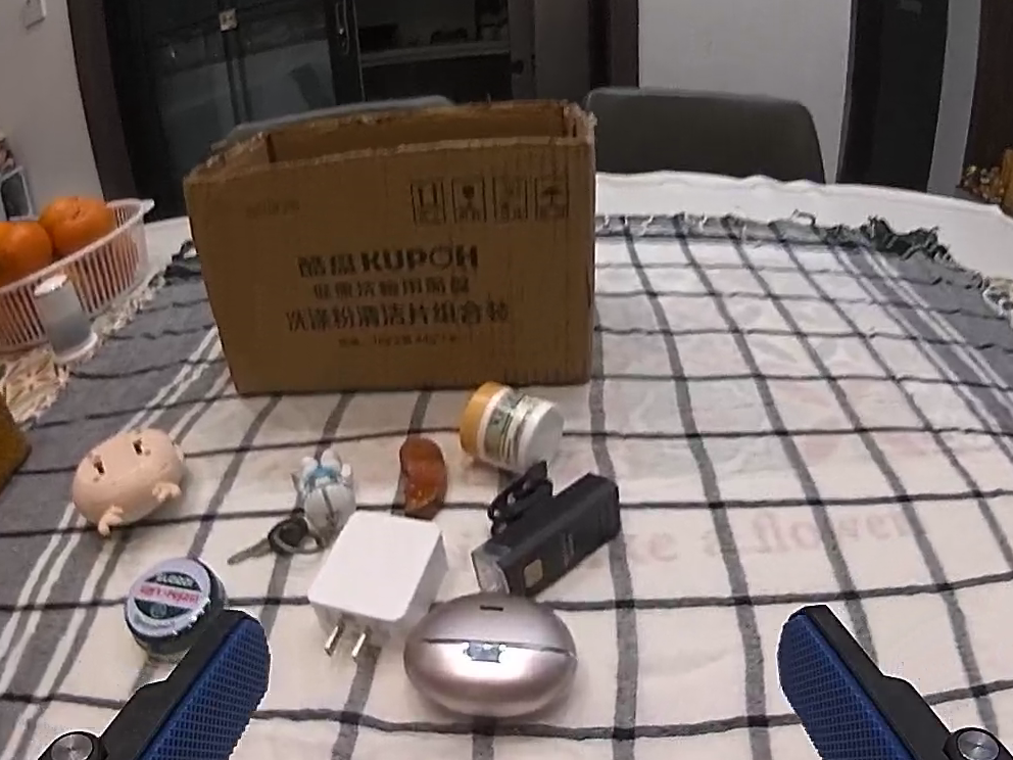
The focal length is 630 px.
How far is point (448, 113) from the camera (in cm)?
40.7
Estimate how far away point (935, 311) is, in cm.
46.4
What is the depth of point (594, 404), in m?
0.370
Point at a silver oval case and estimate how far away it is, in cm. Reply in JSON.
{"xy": [494, 656], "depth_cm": 20.8}
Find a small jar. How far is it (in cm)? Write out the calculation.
Pixel: (513, 426)
Edge pixels: (461, 414), (559, 448)
Span in pixels = sqrt((559 - 461)**2 + (448 - 414)**2) = 104 px
True span ~ 5.2 cm
Distance from the camera = focal length * true span / span in pixels = 630 * 5.2 / 104 = 31.5 cm
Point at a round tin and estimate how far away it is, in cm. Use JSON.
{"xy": [173, 600], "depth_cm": 23.9}
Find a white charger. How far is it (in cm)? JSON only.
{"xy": [377, 584], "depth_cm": 24.3}
